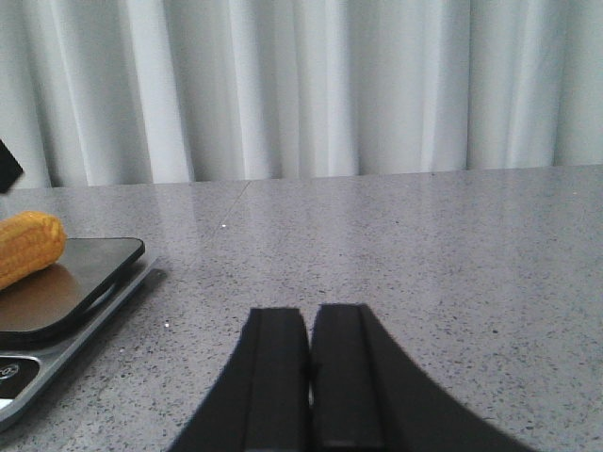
[request] Estimate depth: the spot at pixel (382,123). (Unit: m)
[reply] Approx. 0.710m
[request] Farther one, the spot at pixel (54,108) or the spot at pixel (250,395)?
[reply] The spot at pixel (54,108)
[request] I need to know: is the spot at pixel (53,42) over 2m from the camera?
[reply] No
